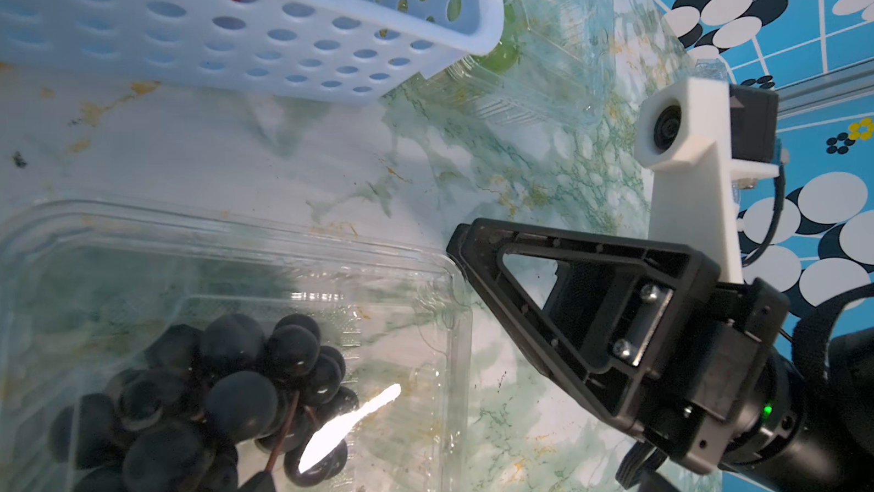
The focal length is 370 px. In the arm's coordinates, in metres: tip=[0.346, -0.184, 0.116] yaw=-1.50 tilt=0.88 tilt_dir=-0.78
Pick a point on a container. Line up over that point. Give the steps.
Container: at (84, 275)
Where the gripper would land: (299, 411)
Gap right in the image ≈ -0.073 m
Gap up in the image ≈ 0.054 m
Image right, in the arm's axes = (cos(yaw), sin(yaw)) = (cos(-1.50), sin(-1.50)) = (0.071, -0.997)
Image up, in the arm's axes = (-sin(yaw), cos(yaw)) = (0.997, 0.071)
Move = gap right * image right + gap up * image up = -0.073 * (0.071, -0.997) + 0.054 * (0.997, 0.071) = (0.049, 0.077) m
Goal = tip + move = (0.346, -0.184) + (0.049, 0.077) = (0.395, -0.107) m
Length of the move = sqrt(0.049^2 + 0.077^2) = 0.091 m
Lined up to begin with (within 0.02 m)? 0.091 >= 0.02, so no
